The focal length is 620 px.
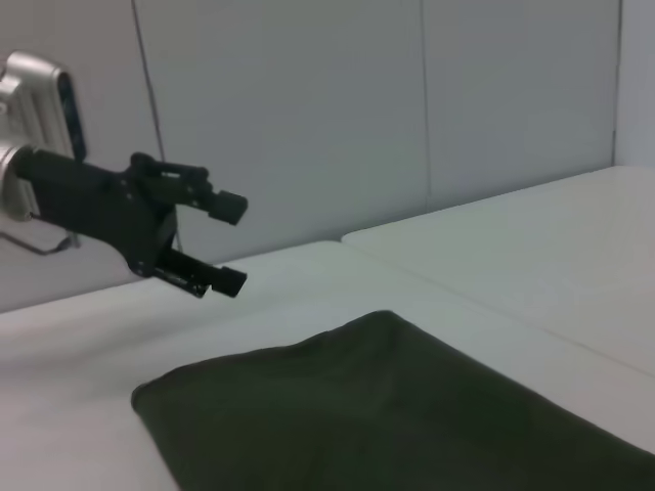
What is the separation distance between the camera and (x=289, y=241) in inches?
33.04

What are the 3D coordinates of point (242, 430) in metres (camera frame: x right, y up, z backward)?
(-0.061, -0.121, -0.412)

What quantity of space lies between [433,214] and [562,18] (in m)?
0.372

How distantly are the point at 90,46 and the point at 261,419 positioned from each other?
1.531 ft

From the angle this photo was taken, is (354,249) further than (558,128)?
No

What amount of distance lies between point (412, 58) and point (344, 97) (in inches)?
4.71

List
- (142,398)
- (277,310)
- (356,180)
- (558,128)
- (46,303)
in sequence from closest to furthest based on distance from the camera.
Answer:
1. (142,398)
2. (277,310)
3. (46,303)
4. (356,180)
5. (558,128)

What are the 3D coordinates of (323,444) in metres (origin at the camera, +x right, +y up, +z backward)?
(-0.006, -0.123, -0.388)

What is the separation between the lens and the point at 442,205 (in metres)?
0.956

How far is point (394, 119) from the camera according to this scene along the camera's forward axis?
0.877 meters

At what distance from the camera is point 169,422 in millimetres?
434

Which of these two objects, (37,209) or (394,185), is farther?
(394,185)

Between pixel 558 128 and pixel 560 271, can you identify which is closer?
pixel 560 271

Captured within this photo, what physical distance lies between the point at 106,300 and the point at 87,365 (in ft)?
0.528

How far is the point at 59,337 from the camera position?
60.9cm

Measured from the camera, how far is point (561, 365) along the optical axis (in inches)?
18.46

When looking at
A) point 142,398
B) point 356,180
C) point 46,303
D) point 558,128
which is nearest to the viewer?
point 142,398

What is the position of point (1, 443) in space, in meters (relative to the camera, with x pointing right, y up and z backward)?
(-0.234, -0.138, -0.440)

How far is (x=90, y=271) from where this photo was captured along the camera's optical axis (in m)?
0.727

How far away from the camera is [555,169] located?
41.21 inches

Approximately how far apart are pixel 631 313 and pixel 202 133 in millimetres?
504

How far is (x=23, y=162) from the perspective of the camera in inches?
17.71

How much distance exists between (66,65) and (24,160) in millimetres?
255
